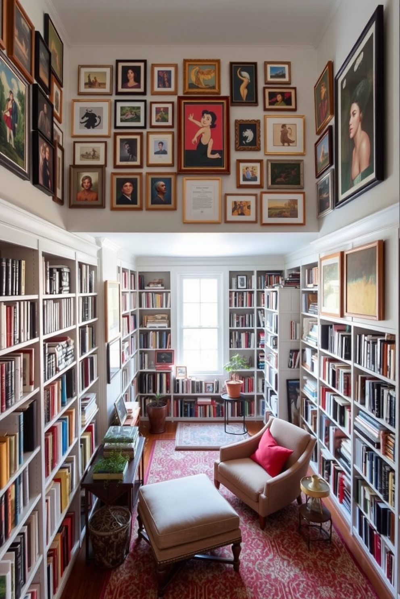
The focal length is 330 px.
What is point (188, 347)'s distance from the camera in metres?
5.05

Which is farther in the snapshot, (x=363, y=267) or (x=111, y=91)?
(x=111, y=91)

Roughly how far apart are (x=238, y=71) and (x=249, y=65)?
116 millimetres

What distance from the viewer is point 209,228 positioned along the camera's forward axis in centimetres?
261

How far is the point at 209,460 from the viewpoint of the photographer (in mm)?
3709

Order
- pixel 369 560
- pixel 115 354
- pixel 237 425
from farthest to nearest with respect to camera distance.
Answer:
pixel 237 425 > pixel 115 354 > pixel 369 560

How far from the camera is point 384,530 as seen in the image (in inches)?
79.8

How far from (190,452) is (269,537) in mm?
1480

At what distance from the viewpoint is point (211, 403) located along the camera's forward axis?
15.8 feet

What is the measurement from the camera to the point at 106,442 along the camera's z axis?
2721 millimetres

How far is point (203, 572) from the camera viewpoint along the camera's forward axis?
2240 mm

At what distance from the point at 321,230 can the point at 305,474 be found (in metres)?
2.11

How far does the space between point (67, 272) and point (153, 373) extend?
9.55 ft

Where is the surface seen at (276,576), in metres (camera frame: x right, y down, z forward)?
(0.52, 1.88, 2.21)

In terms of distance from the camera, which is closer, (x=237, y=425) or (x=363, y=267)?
(x=363, y=267)

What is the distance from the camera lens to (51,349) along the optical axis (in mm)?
2084

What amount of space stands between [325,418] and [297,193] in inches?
80.3

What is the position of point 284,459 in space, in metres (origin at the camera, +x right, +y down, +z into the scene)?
(0.73, 1.39, 2.83)

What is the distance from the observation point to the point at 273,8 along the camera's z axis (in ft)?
7.69

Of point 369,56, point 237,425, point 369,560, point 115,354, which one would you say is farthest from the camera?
point 237,425

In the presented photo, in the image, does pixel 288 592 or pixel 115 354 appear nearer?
pixel 288 592

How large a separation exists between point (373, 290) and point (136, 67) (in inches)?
97.5

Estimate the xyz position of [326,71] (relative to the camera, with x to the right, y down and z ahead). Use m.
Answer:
(0.94, -1.71, 2.43)
